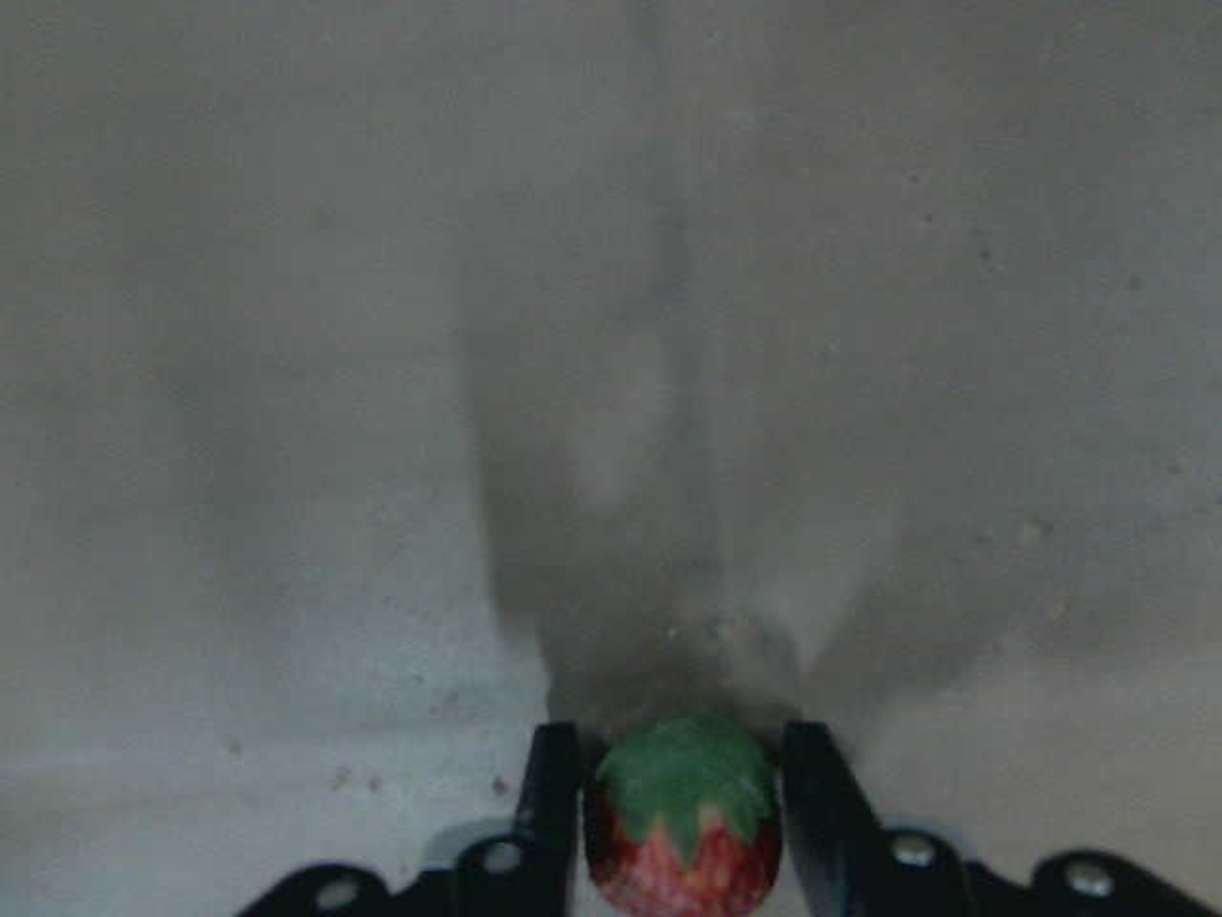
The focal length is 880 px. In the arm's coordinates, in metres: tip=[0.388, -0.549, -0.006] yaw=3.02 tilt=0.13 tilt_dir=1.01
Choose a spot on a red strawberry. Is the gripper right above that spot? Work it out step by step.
Red strawberry: at (680, 801)
Going straight down, the gripper lands at: (682, 784)
Gap right in the picture ≈ -0.001 m
Gap up in the picture ≈ 0.014 m
Picture right, in the arm's axes = (cos(yaw), sin(yaw)) = (cos(3.02), sin(3.02)) = (-0.993, 0.121)
Picture up, in the arm's axes = (-sin(yaw), cos(yaw)) = (-0.121, -0.993)
Move = gap right × picture right + gap up × picture up = -0.001 × (-0.993, 0.121) + 0.014 × (-0.121, -0.993) = (-0.001, -0.014) m
New position = tip + move = (0.388, -0.549) + (-0.001, -0.014) = (0.387, -0.563) m
Distance to move = √((-0.001)² + (-0.014)²) = 0.014 m
Lined up (within 0.02 m)? 0.014 < 0.02, so yes
